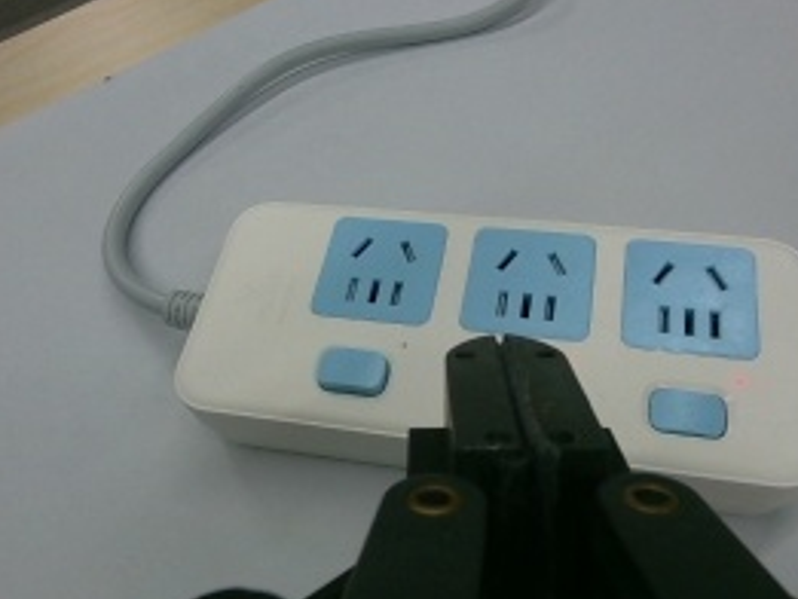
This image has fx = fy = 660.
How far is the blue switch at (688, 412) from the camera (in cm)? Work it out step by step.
Real size ≈ 1.9 cm
Edge pixels: (648, 407), (727, 418)
Size in the image = √((727 − 648)² + (418 − 407)²) = 80 px
Depth = focal length × real size / size in the image = 660 × 1.9 / 80 = 15.7 cm
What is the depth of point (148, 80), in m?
0.285
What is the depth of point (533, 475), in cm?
8.2
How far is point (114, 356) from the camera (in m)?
0.219
